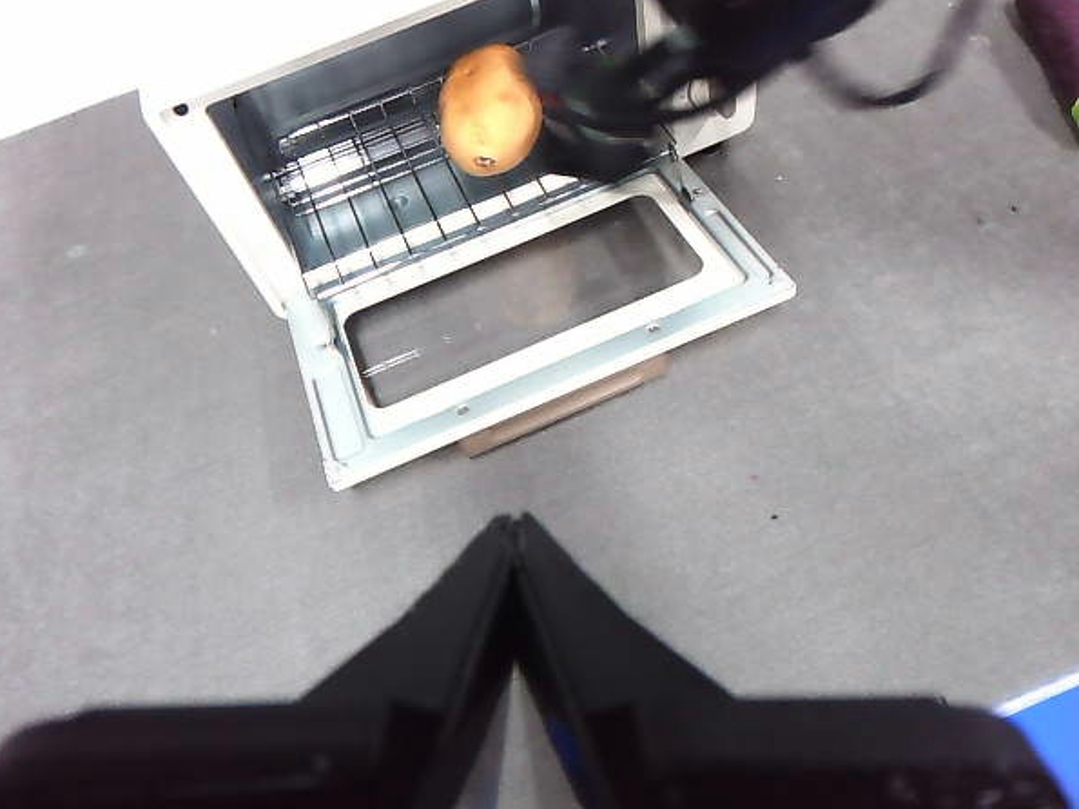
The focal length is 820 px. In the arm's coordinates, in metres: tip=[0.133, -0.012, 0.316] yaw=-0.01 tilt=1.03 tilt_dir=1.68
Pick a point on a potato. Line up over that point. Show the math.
Potato: pixel (490, 107)
Where the gripper would land: below the picture
Offset right in the picture ~ -0.046 m
Offset up in the picture ~ 0.367 m
Picture right, in the arm's axes = (cos(yaw), sin(yaw)) = (cos(-0.01), sin(-0.01)) = (1.000, -0.010)
Picture up, in the arm's axes = (-sin(yaw), cos(yaw)) = (0.010, 1.000)
Move = offset right * picture right + offset up * picture up = -0.046 * (1.000, -0.010) + 0.367 * (0.010, 1.000) = (-0.042, 0.367) m
New position = tip + move = (0.133, -0.012) + (-0.042, 0.367) = (0.091, 0.355) m
Distance to move = sqrt((-0.042)**2 + 0.367**2) = 0.369 m
Already lined up (within 0.02 m)? 0.369 >= 0.02, so no
